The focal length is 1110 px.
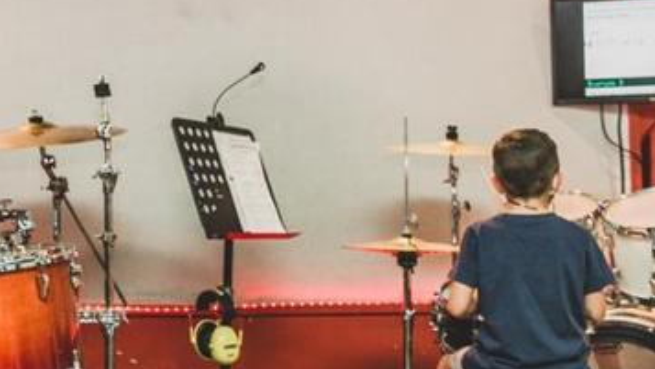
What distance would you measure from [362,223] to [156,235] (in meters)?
0.96

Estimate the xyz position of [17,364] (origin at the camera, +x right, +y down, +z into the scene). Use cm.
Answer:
(-88, 52, 307)

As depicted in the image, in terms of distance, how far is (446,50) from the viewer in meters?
5.43

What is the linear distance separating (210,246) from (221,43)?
958 millimetres

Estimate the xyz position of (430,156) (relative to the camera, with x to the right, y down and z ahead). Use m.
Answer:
(0.47, -0.13, 5.39)

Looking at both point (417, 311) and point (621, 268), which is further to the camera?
point (417, 311)

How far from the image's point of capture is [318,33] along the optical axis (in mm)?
5318

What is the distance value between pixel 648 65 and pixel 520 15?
62cm

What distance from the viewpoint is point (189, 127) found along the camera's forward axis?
3.91 metres

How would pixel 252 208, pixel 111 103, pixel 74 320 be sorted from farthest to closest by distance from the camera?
pixel 111 103 > pixel 252 208 > pixel 74 320

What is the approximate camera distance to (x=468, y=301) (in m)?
3.41

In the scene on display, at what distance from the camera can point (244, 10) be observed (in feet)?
17.2

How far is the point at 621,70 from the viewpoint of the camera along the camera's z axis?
5.34 m

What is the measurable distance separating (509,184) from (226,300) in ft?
3.58

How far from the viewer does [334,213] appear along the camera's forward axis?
17.2 ft

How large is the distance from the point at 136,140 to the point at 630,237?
2178 mm

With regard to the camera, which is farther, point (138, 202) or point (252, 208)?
point (138, 202)

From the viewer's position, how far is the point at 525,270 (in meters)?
3.35

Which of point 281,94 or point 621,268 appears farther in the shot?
point 281,94

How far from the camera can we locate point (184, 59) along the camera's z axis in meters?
5.16

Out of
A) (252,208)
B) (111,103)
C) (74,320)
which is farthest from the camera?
(111,103)

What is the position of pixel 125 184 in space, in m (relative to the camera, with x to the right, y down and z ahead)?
(-0.93, 0.00, 5.07)

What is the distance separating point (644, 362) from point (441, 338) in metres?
0.69
